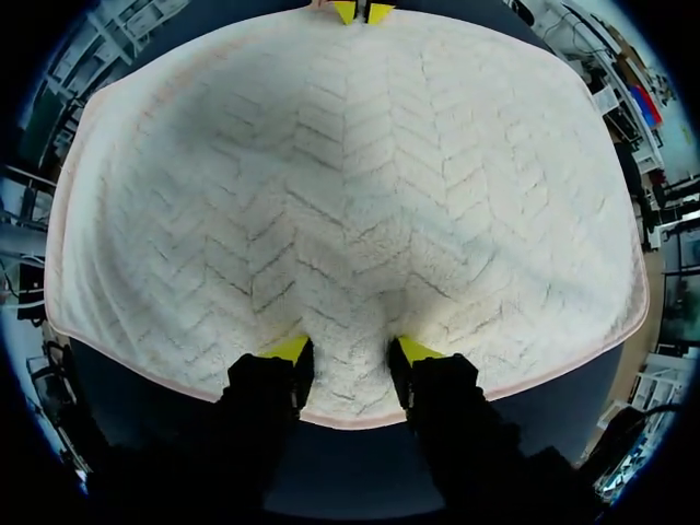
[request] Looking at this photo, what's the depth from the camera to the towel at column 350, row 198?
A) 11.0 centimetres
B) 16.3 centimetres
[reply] A) 11.0 centimetres
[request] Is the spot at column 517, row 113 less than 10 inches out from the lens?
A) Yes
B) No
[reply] A) Yes
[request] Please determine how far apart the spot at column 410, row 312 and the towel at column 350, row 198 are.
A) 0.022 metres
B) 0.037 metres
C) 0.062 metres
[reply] C) 0.062 metres
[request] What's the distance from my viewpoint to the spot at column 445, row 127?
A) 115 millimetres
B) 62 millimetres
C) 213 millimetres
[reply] A) 115 millimetres
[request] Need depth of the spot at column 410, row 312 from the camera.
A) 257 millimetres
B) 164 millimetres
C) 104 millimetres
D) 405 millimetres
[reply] C) 104 millimetres
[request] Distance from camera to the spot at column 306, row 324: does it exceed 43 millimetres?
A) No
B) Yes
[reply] B) Yes
